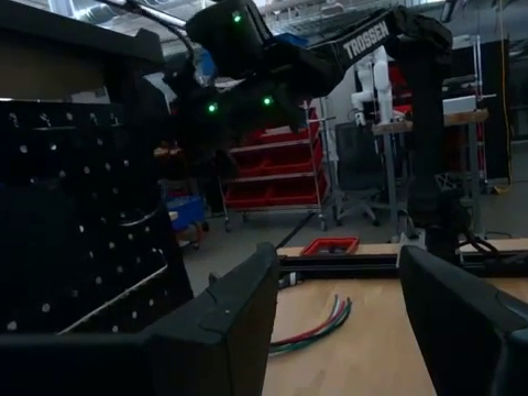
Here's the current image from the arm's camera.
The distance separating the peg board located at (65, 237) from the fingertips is 24.0 centimetres.
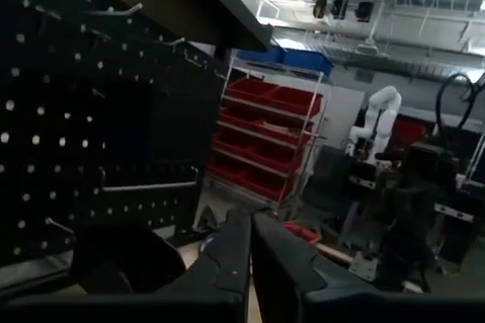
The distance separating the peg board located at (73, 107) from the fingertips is 33.0 centimetres.
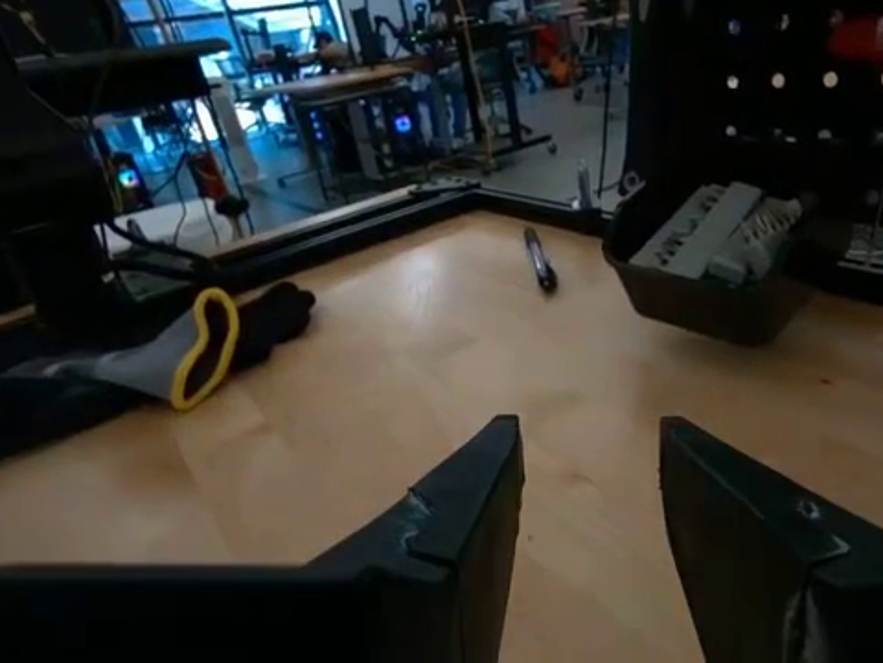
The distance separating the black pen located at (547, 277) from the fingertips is 32.6 centimetres.
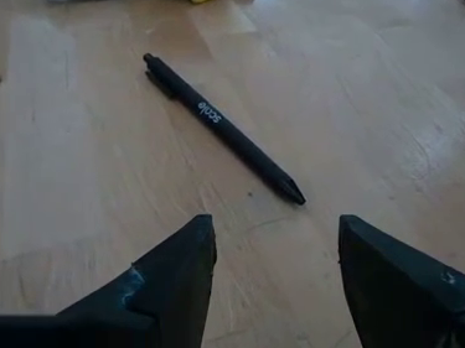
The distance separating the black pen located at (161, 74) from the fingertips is 16.1 centimetres.
